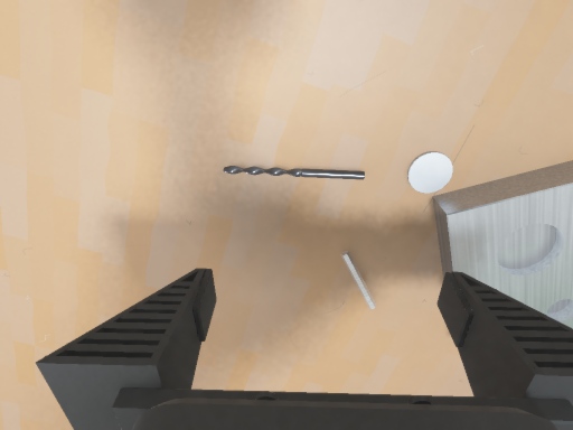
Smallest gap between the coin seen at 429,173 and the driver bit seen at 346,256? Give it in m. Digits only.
0.042
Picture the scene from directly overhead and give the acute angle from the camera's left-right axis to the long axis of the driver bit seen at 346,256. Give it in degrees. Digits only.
63
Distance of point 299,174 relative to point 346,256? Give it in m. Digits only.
0.049
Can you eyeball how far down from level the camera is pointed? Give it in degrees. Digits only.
62
